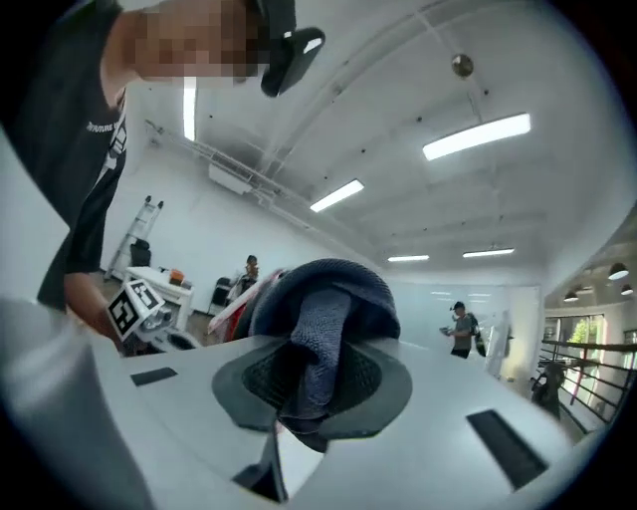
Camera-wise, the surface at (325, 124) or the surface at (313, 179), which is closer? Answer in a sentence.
That would be the surface at (325, 124).
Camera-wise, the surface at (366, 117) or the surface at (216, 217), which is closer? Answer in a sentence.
That would be the surface at (366, 117).
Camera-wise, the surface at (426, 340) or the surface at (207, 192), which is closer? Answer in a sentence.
That would be the surface at (207, 192).
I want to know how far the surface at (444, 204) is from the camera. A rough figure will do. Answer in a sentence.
I'd estimate 2.7 m.
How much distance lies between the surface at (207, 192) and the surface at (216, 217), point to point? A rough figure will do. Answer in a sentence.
They're about 0.6 m apart.
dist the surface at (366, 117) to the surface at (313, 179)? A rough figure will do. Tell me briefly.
About 1.8 m apart.
